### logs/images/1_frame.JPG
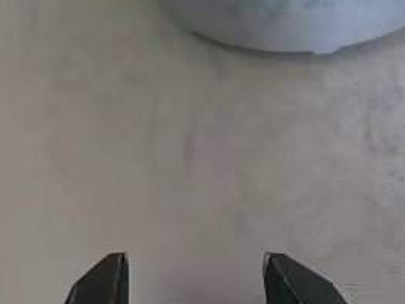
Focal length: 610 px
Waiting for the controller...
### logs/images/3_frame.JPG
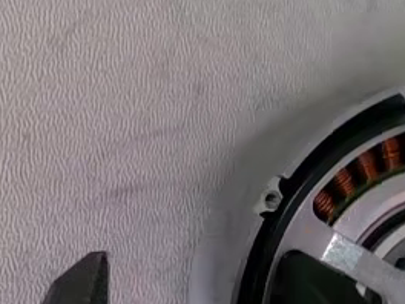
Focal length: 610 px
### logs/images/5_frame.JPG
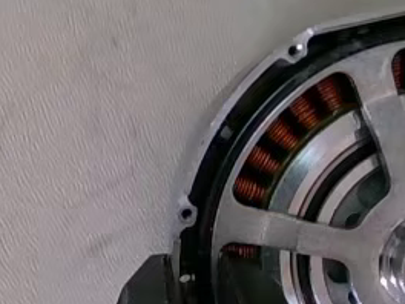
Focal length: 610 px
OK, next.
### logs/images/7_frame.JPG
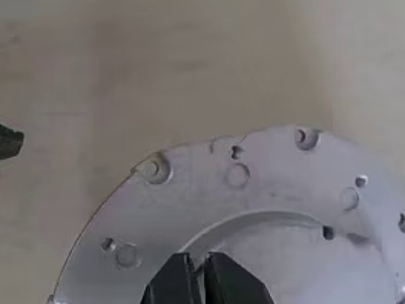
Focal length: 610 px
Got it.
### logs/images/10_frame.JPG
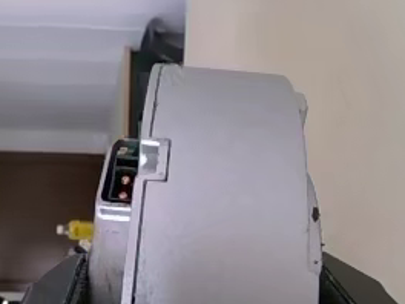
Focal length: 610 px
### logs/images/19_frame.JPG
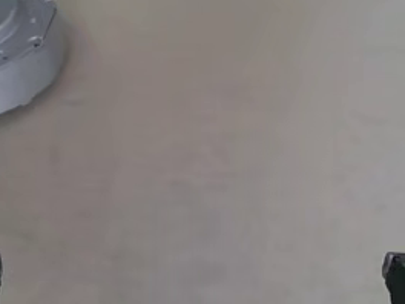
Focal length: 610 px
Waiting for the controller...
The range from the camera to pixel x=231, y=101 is 0.295 meters.
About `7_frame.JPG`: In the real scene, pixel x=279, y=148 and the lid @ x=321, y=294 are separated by 0.030 meters, point to point.
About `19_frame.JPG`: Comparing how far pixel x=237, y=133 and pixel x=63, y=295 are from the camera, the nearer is pixel x=63, y=295.
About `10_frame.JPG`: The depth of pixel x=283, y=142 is 0.093 meters.
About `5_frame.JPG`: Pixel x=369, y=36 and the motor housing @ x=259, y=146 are 0.024 meters apart.
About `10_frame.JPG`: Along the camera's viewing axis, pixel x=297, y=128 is 0.096 meters out.
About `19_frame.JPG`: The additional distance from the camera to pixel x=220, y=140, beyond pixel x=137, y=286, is 0.052 meters.
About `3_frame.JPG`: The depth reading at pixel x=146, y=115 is 0.135 meters.
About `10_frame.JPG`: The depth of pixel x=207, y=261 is 0.080 meters.
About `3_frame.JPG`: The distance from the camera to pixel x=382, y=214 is 0.122 meters.
